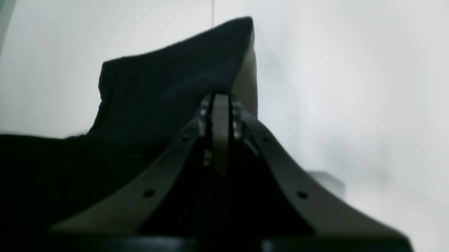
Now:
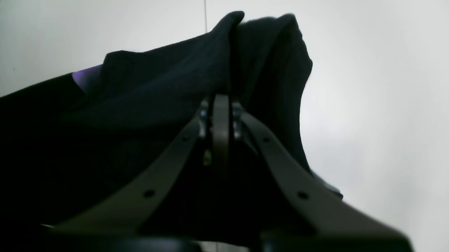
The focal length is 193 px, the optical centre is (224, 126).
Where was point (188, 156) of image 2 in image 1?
on the gripper
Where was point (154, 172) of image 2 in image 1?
on the gripper
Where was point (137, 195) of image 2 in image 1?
on the gripper
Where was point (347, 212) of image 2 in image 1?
on the gripper
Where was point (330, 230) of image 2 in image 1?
on the gripper
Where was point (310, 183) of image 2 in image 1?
on the gripper
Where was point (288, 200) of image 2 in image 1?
on the gripper
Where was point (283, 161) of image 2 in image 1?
on the gripper
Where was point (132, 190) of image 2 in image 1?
on the gripper
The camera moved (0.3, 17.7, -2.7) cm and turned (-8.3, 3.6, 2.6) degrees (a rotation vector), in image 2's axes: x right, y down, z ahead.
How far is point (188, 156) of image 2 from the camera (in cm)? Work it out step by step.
Match in image 1: it moves with the camera, so can't triangulate
Depth ~ 7.6 cm
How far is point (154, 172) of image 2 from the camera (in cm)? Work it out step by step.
Match in image 1: it moves with the camera, so can't triangulate
Depth ~ 6.8 cm
